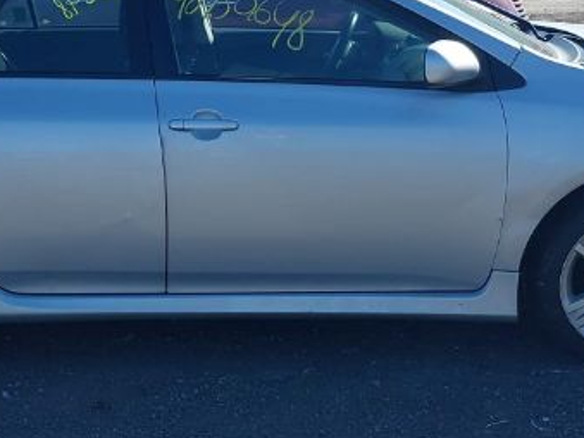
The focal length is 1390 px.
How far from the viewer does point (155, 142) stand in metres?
5.12

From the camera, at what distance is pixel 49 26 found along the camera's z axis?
5.35m

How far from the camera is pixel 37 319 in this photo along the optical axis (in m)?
5.35

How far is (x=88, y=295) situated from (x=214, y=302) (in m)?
0.49

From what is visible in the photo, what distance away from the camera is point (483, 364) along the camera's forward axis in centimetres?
545

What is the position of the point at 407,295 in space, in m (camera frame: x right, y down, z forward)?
(0.43, 0.29, 5.29)

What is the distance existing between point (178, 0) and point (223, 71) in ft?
1.14

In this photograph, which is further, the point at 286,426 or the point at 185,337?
the point at 185,337

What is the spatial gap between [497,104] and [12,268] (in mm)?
1918

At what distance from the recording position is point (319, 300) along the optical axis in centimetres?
527

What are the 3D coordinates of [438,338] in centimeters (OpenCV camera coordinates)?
(59, 49, 573)

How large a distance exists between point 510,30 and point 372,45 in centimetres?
70

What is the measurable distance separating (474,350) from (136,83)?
5.59 feet

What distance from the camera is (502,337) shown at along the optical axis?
5.73 m

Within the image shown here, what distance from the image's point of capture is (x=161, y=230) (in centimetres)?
519

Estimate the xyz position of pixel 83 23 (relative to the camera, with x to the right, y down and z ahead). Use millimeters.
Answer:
(-806, -757, 5350)

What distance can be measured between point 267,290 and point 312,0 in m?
1.11

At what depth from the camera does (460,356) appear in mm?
5542
